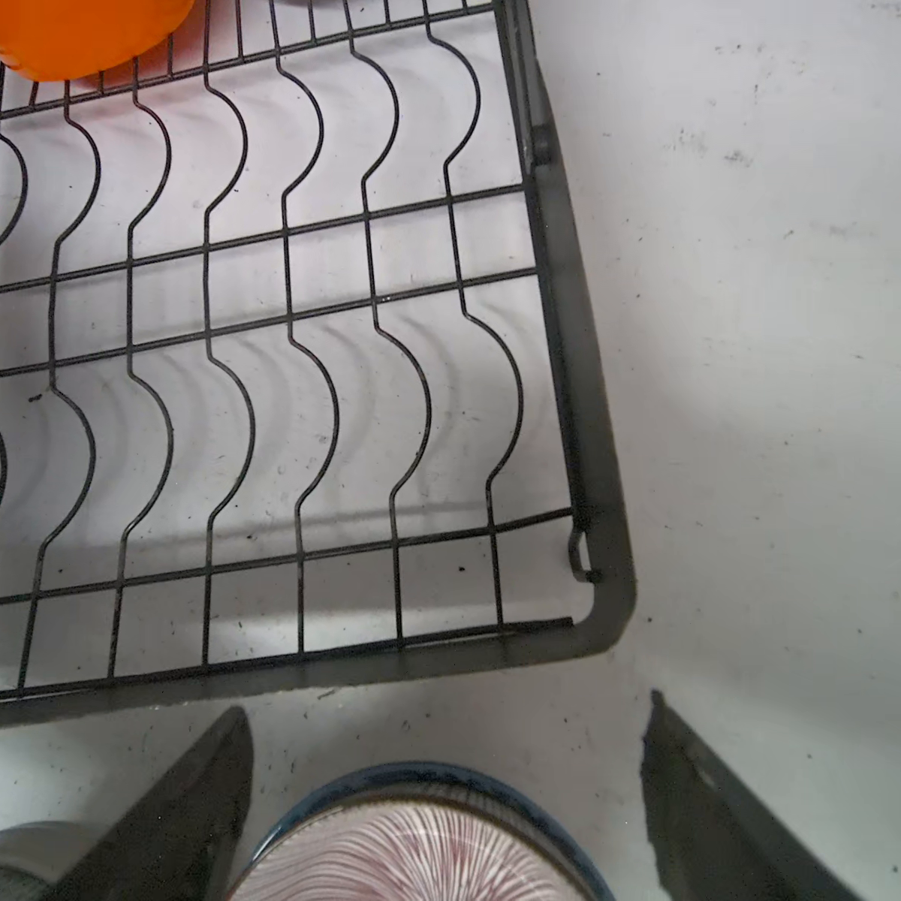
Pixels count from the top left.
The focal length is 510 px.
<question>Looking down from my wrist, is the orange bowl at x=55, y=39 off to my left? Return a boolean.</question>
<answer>True</answer>
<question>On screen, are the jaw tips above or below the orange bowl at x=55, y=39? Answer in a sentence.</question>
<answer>The jaw tips appear below the orange bowl at x=55, y=39 in the photo.</answer>
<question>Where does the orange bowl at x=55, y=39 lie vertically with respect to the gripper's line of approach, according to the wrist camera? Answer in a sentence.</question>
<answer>In the gripper's frame, the orange bowl at x=55, y=39 sits relative to its pointing line, up or down, at 137mm up.</answer>
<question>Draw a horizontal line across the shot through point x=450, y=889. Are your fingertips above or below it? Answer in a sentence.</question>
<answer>The fingertips appear above point x=450, y=889 in the shot.</answer>
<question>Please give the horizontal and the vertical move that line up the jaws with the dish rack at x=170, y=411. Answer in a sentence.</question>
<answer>To aim the arm at the dish rack at x=170, y=411, jog it 114mm left and 4mm up.</answer>
